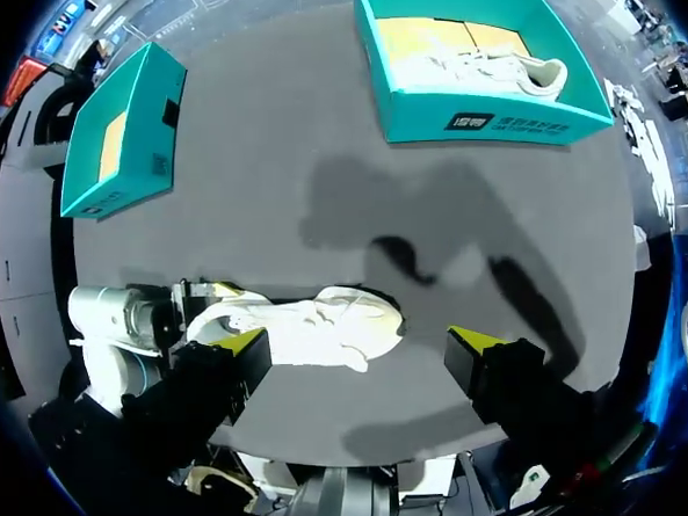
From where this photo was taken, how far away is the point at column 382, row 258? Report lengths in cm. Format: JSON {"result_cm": 34.4}
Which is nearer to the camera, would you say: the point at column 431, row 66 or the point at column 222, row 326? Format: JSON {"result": "point at column 431, row 66"}
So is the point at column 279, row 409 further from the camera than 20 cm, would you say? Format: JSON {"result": true}
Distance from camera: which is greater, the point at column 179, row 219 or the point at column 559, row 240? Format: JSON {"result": "point at column 179, row 219"}
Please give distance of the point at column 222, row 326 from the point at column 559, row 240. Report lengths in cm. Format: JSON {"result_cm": 57.6}
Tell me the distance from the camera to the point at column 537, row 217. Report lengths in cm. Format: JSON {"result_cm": 30.8}
